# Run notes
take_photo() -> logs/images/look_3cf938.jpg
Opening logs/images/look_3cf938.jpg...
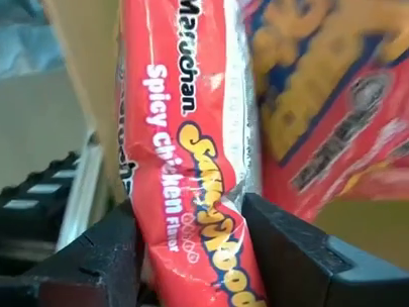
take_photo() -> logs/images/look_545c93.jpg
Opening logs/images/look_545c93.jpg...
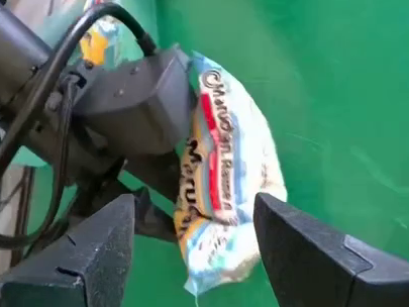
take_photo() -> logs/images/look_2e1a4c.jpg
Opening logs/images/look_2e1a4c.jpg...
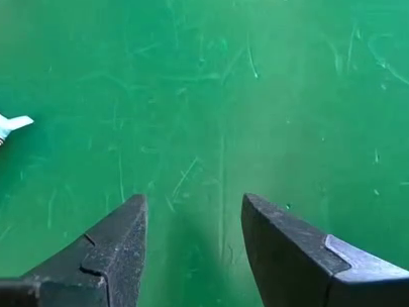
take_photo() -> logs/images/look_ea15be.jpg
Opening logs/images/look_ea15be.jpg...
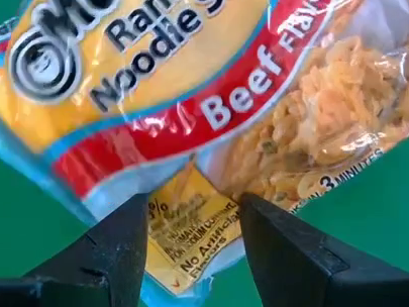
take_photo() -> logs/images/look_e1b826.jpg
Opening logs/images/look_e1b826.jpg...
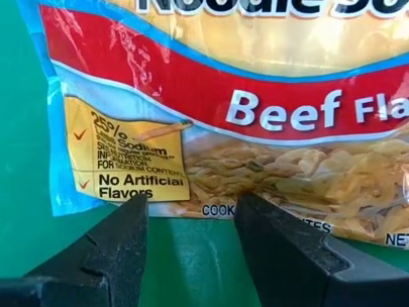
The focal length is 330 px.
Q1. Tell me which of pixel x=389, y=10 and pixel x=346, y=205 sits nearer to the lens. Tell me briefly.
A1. Pixel x=389, y=10, by the look of it.

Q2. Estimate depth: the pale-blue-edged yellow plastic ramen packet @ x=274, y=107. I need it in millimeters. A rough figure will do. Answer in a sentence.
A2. It's about 81 millimetres away.

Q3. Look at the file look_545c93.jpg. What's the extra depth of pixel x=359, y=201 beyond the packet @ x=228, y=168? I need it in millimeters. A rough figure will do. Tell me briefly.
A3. Just about 44 millimetres.

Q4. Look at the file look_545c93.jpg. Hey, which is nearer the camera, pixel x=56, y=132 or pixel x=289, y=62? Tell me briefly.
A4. Pixel x=56, y=132, by the look of it.

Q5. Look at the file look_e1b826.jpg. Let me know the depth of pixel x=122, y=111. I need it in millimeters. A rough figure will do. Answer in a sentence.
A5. The camera is 86 millimetres from pixel x=122, y=111.

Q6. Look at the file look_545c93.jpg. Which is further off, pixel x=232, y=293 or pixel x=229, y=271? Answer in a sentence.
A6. Pixel x=232, y=293 is deeper.

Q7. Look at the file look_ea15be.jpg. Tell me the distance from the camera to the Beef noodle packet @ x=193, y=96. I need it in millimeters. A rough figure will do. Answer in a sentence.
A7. I'd estimate 106 millimetres.

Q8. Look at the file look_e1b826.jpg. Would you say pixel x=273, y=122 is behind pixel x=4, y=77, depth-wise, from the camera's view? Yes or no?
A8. No.

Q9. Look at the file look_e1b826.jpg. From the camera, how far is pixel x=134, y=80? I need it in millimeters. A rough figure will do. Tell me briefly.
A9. Close to 82 millimetres.

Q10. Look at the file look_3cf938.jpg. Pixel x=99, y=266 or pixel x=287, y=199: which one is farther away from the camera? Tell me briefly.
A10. Pixel x=287, y=199, by depth.

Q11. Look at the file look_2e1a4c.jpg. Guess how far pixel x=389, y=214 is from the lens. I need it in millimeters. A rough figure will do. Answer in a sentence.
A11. Pixel x=389, y=214 sits about 113 millimetres away.

